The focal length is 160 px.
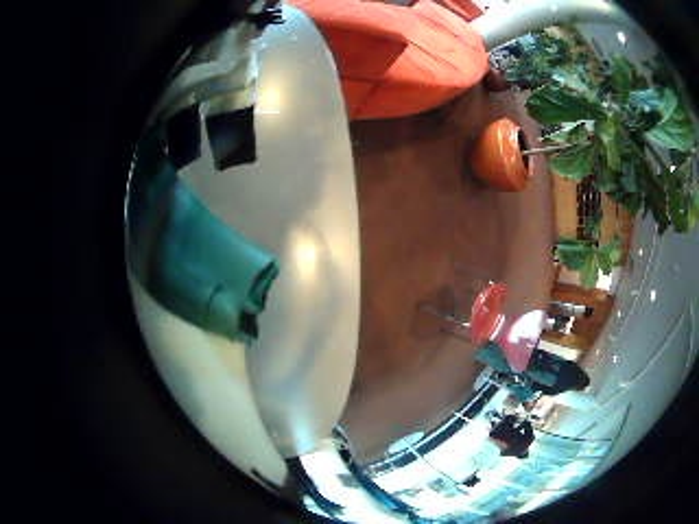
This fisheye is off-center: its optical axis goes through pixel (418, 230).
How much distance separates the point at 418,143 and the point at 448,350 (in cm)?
192.7

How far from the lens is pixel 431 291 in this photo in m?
1.245

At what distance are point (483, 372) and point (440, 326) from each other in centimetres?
185.9

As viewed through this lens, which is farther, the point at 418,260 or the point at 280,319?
the point at 418,260

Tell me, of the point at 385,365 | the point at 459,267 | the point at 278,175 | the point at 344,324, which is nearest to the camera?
the point at 278,175

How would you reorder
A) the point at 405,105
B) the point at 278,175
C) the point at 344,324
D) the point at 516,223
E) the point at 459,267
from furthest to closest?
the point at 516,223, the point at 459,267, the point at 405,105, the point at 344,324, the point at 278,175

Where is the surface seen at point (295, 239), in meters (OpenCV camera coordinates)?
(-0.101, 0.007, 0.113)

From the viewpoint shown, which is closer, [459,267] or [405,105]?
[405,105]

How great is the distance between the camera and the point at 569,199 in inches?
138.36

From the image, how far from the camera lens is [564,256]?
3.608ft

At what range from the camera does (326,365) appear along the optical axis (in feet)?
0.404

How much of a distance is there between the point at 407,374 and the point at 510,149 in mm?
2009

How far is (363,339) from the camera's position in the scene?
0.911m

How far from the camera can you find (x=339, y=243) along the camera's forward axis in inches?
5.38

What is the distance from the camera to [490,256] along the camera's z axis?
5.849 ft

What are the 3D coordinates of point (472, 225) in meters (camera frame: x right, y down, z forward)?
(0.513, -0.047, 1.535)

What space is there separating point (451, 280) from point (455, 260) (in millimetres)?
176

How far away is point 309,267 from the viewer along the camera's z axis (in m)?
0.120

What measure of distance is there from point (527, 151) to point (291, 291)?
166.6cm

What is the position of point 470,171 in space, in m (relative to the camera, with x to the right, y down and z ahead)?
(0.491, -0.573, 1.486)

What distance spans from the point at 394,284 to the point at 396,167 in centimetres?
77.1

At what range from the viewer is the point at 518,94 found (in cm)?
260.1

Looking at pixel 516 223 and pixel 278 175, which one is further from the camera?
pixel 516 223
